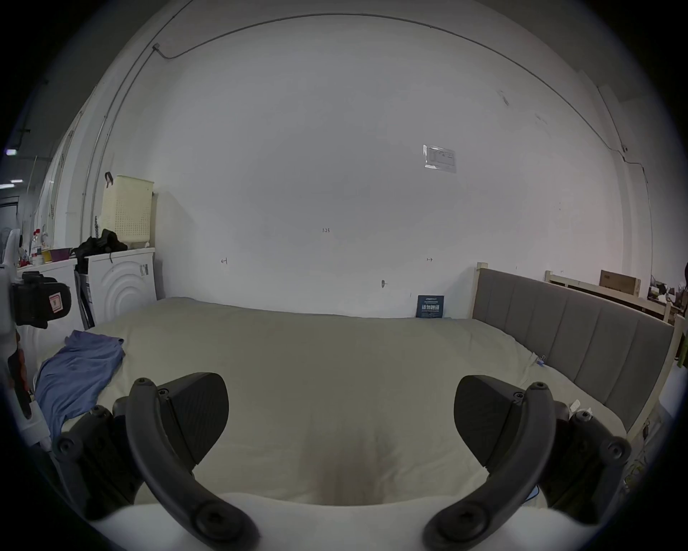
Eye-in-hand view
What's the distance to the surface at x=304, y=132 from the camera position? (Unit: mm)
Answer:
Around 1016 mm.
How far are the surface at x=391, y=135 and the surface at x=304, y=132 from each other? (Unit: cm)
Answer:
Around 52.7 cm.
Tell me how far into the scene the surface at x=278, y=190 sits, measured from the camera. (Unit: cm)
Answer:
Around 107.5 cm.
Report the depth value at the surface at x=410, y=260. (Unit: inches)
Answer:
Around 44.8 in.
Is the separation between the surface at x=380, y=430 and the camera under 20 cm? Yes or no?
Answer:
No.
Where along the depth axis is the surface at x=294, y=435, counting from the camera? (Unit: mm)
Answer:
Around 332 mm.
